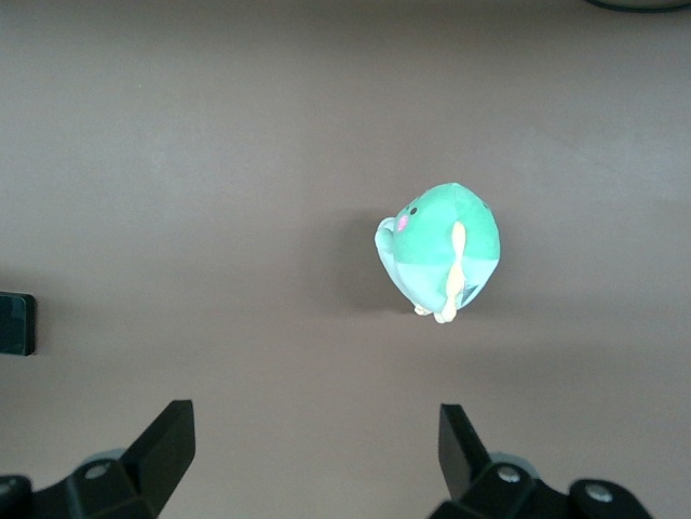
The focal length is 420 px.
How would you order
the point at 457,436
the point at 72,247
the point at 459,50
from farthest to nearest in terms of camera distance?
the point at 72,247, the point at 459,50, the point at 457,436

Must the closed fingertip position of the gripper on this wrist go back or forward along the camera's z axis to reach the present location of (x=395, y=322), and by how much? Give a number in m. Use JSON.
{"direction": "forward", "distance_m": 0.401}

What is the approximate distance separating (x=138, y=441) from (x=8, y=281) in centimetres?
60.9

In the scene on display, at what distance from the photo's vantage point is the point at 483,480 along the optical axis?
0.340 ft

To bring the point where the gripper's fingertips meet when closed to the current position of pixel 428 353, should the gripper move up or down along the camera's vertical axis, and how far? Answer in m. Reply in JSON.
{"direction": "down", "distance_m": 0.065}

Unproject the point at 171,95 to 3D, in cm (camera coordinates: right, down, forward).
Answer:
(-23.1, -21.6, 54.2)

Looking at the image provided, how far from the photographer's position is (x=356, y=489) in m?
0.589

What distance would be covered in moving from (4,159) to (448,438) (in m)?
0.676

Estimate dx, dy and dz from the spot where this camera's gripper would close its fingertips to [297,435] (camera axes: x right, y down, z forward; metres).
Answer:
(-0.060, 0.184, 0.420)

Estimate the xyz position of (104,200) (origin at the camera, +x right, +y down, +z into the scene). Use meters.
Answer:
(-0.328, -0.082, 0.558)

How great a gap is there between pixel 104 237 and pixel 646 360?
75.5 cm

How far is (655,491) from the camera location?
1.896ft

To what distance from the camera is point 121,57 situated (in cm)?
53.9

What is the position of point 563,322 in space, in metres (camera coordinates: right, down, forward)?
(0.290, 0.083, 0.560)

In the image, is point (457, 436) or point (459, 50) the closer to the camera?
point (457, 436)

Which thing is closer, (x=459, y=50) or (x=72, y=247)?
(x=459, y=50)

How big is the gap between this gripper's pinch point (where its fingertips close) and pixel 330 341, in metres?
0.409

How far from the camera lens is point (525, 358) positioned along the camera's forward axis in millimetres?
565

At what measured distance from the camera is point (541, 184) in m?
0.543

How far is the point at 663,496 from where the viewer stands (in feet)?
1.897

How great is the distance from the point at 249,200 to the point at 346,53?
22.6cm

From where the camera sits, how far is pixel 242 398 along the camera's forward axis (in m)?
0.581

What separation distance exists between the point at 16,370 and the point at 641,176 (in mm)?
892

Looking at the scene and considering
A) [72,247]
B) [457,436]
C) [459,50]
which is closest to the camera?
[457,436]

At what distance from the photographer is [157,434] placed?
4.96 inches

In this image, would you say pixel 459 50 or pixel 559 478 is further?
pixel 559 478

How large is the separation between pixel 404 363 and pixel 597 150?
377 mm
